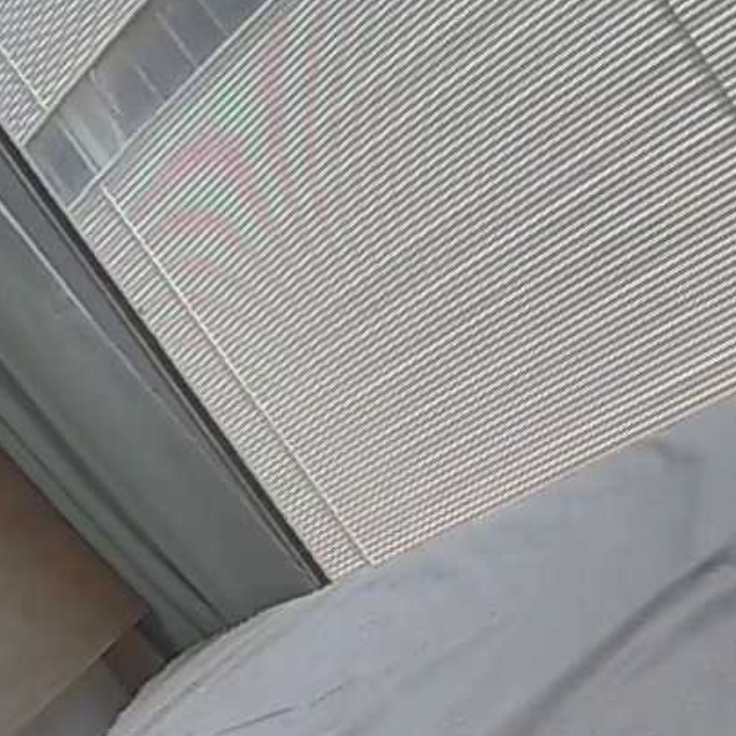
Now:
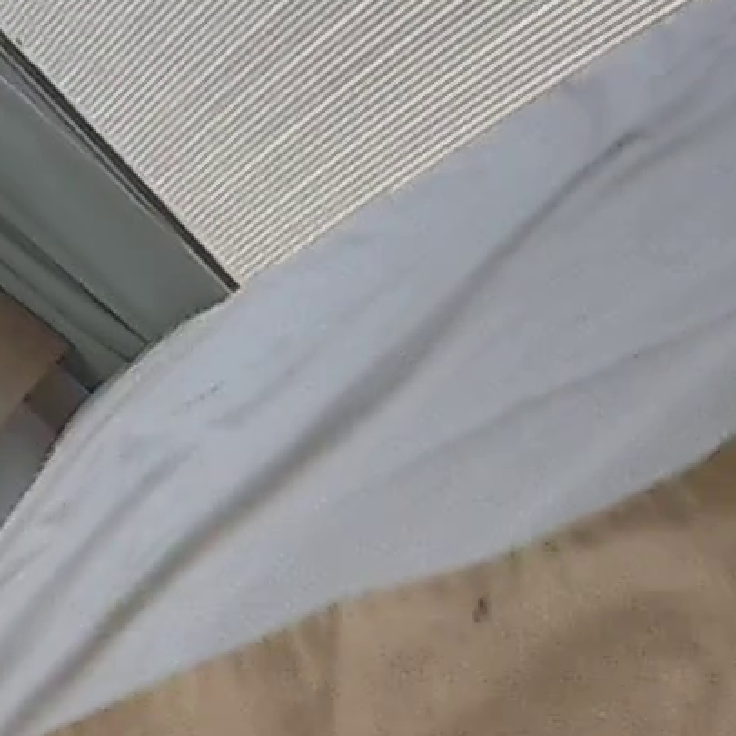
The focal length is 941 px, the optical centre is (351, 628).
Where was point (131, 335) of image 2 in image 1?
[212, 614]
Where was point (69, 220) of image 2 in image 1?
[164, 496]
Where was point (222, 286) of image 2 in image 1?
[311, 579]
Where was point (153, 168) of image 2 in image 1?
[252, 452]
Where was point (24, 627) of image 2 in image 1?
out of view
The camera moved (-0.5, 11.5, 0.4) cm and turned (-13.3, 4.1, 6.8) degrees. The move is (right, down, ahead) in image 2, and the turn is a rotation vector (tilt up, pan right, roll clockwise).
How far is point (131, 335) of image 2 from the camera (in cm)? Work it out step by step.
Same point in image 1: (212, 614)
Lens distortion: too large to triangulate
Depth by eye ~ 128.4 cm
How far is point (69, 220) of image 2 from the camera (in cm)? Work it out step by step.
Same point in image 1: (164, 496)
Lens distortion: too large to triangulate
Depth by eye ~ 116.4 cm
